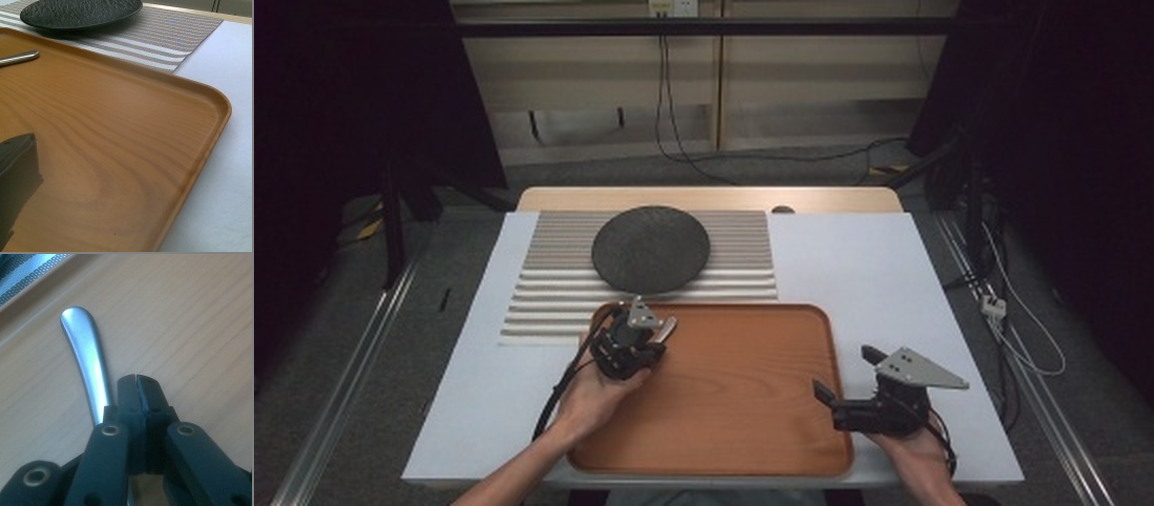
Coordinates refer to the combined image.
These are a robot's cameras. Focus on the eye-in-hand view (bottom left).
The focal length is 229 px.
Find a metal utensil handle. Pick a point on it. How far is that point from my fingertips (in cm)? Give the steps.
Where the fingertips would meet: pixel (132, 395), depth ≈ 11.4 cm
Metal utensil handle: pixel (87, 361), depth ≈ 12.1 cm
Ahead = object depth − fingertip depth = 12.1 − 11.4 = 0.7 cm
Right of the fingertips ≈ -2.3 cm
Down from the fingertips ≈ -1.7 cm
Straight-line distance = √(ahead² + right² + down²) = √(0.7² + (-2.3)² + (-1.7)²) = 2.9 cm
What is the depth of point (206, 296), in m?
0.14
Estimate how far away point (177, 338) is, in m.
0.13
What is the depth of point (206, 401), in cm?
11.4
